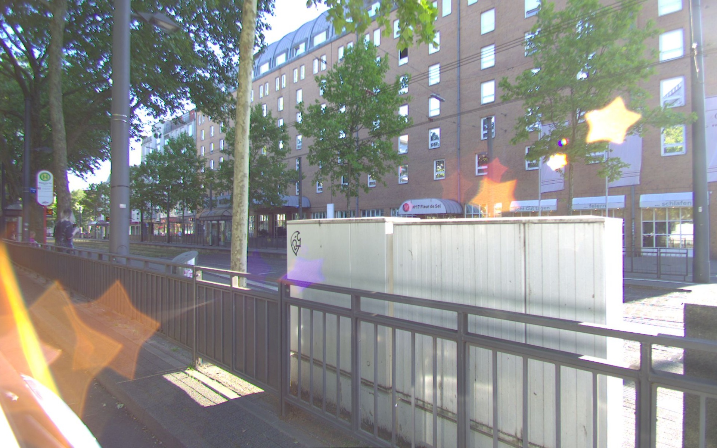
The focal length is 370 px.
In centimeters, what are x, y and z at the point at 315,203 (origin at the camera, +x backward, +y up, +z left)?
(-4344, 216, 437)

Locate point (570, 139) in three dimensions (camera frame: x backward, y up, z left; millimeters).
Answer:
(-14616, 3158, -8510)

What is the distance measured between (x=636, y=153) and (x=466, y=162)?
1273 centimetres

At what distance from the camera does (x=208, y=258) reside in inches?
934

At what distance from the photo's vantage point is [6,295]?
346 inches

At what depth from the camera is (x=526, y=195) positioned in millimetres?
27278

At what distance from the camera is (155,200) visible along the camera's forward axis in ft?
157

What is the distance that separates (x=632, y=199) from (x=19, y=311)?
1123 inches

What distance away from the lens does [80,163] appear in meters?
41.5

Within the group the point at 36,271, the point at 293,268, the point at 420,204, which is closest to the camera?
the point at 36,271

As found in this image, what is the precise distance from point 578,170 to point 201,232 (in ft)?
188

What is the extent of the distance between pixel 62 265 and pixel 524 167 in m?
27.5

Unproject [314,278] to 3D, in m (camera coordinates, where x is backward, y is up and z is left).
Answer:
(-13.09, -1.89, 1.36)

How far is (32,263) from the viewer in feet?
35.7

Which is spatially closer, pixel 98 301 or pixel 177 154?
pixel 98 301

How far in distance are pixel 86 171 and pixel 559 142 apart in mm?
45626

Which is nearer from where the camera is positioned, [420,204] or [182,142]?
[420,204]

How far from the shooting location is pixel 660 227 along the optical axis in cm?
2528

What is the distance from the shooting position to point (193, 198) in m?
36.7

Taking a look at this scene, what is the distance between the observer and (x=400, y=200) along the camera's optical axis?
3504 cm

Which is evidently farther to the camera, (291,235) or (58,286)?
(58,286)

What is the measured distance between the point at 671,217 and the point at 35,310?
28.9 metres

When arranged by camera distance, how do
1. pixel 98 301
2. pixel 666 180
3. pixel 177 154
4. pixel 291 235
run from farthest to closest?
pixel 177 154, pixel 666 180, pixel 98 301, pixel 291 235
